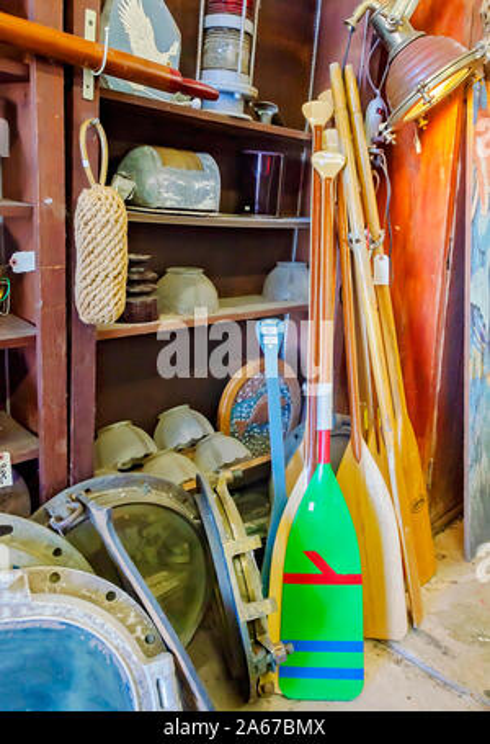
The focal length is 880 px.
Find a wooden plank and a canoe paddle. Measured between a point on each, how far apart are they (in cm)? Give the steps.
Wooden plank: at (190, 321), depth ≈ 222.7 cm
Canoe paddle: at (307, 443), depth ≈ 225.5 cm
Offset in the image plane ≈ 43.4 cm
Depth offset = 225.5 - 222.7 = 2.8 cm
Straight-line distance = √(offset in the image plane² + depth offset²) = √(43.4² + 2.8²) = 43.5 cm
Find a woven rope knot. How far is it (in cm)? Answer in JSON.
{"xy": [100, 254], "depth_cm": 185.9}
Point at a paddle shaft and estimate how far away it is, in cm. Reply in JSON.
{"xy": [374, 339], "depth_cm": 231.8}
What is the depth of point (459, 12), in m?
2.393
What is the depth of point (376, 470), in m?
2.308
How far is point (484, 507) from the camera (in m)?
2.634
